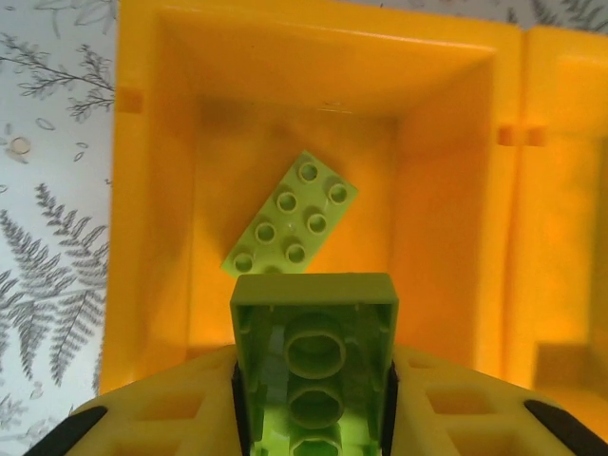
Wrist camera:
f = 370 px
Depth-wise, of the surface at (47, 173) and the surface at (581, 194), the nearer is the surface at (47, 173).
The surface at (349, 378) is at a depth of 7.9 cm.
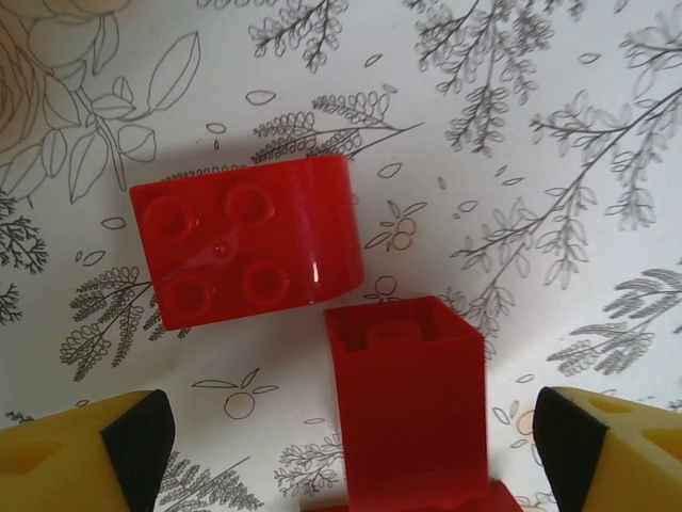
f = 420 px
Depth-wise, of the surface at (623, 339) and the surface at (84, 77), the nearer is the surface at (84, 77).
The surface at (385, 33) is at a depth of 10.2 cm.
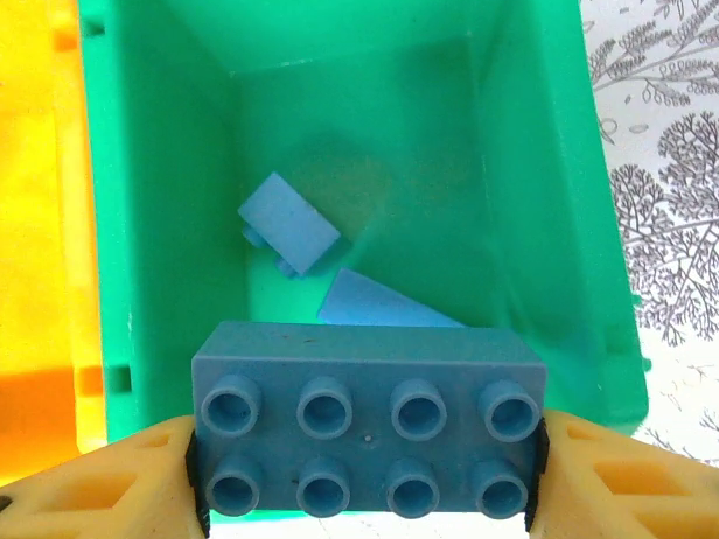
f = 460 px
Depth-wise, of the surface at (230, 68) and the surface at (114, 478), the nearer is the surface at (114, 478).
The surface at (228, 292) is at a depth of 16.2 cm.
